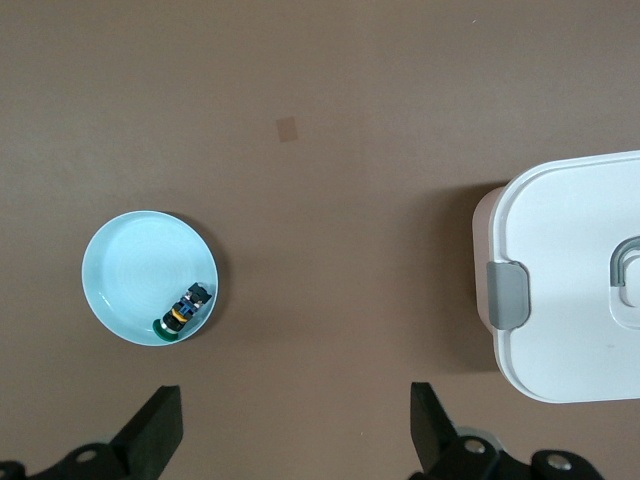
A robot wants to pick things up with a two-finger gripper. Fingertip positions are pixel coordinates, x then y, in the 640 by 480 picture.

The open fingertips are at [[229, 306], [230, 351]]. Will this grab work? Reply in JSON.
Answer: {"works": false, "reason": "misses"}

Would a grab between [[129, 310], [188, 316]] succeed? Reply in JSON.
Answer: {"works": false, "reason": "too_narrow"}

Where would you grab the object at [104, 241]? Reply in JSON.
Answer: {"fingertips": [[166, 302], [188, 342]]}

